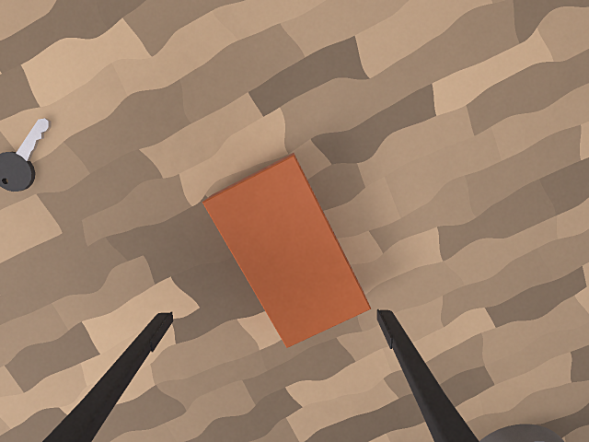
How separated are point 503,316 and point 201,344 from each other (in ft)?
0.73

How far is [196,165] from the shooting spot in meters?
0.24

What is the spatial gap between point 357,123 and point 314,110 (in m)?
0.03

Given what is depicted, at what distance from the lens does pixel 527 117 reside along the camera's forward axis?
0.765 ft

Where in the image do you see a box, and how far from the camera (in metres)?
[287, 250], 0.225 metres

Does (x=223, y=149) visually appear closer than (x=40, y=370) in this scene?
Yes

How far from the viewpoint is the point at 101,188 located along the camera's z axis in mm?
242

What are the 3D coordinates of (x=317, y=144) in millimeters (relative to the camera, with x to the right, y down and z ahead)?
(15, -50, 236)

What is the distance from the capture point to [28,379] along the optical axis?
0.902 feet

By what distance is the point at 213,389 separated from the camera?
0.28 m

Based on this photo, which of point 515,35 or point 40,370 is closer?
point 515,35

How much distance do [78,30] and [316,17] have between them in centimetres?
14.2

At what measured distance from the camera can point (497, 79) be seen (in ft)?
0.75

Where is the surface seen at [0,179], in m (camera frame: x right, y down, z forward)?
(-0.188, -0.027, 0.237)

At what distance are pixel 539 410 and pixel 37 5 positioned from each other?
17.55 inches

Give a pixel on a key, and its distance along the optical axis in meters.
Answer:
[19, 161], 0.234 meters

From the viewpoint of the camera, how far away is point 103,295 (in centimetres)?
26.0

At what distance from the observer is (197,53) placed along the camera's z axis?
0.22 m
